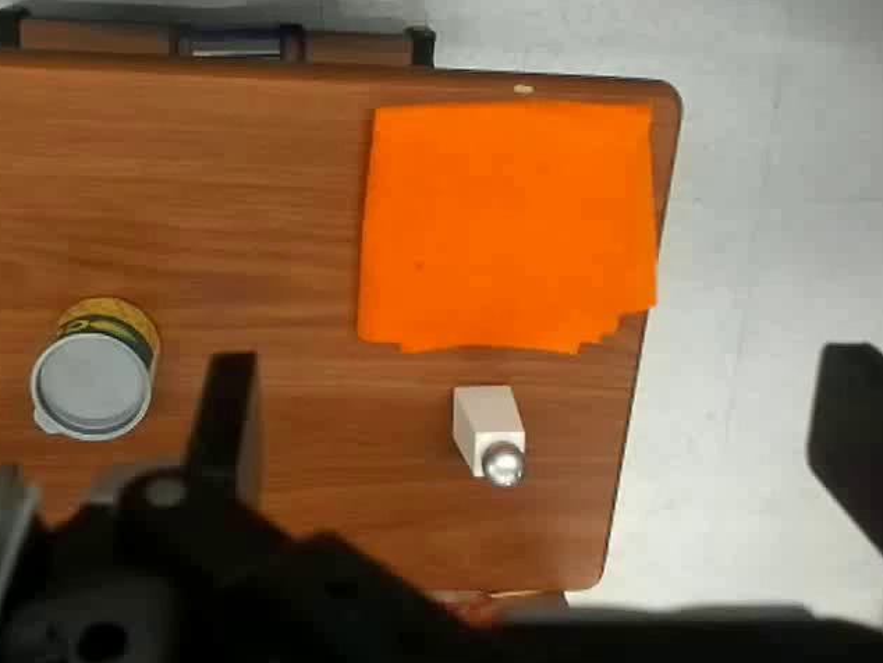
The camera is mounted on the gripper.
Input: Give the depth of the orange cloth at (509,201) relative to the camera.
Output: Roughly 23.5 in.
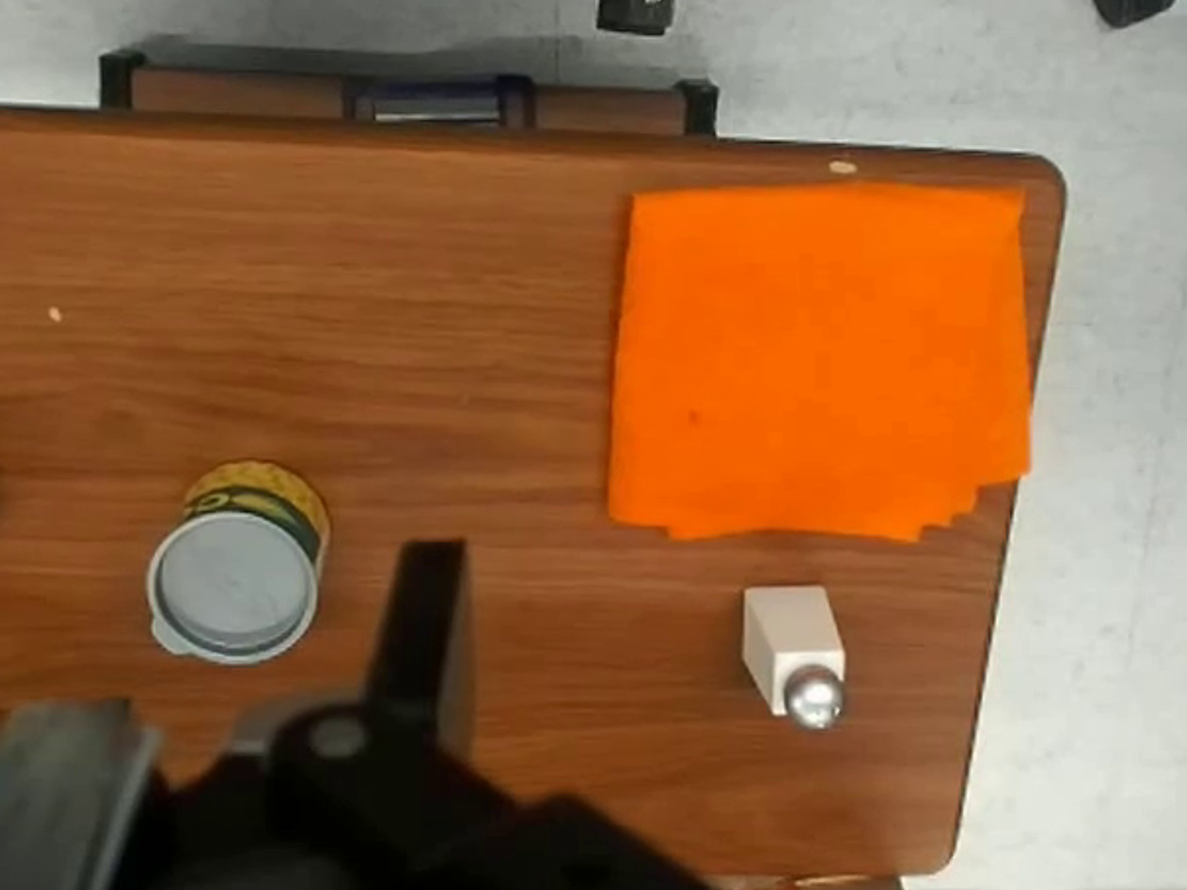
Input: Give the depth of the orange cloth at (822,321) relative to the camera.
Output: Roughly 23.5 in.
